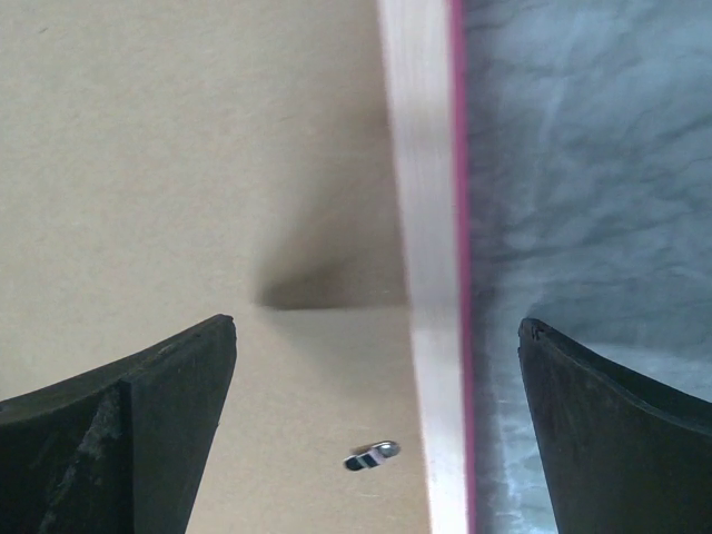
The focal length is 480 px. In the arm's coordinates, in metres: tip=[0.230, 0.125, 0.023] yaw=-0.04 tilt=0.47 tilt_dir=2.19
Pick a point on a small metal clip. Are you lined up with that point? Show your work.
Small metal clip: pixel (369, 456)
Going straight down, the gripper lands at: (389, 301)
Offset right in the picture ≈ -0.007 m
Offset up in the picture ≈ -0.074 m
Picture right, in the arm's axes = (cos(yaw), sin(yaw)) = (cos(-0.04), sin(-0.04)) = (0.999, -0.040)
Picture up, in the arm's axes = (-sin(yaw), cos(yaw)) = (0.040, 0.999)
Move = offset right · picture right + offset up · picture up = -0.007 · (0.999, -0.040) + (-0.074) · (0.040, 0.999) = (-0.010, -0.074) m
Target = tip + move = (0.230, 0.125) + (-0.010, -0.074) = (0.220, 0.051) m
Length of the move = √((-0.010)² + (-0.074)²) = 0.075 m
Lined up (within 0.02 m)? 0.075 ≥ 0.02, so no
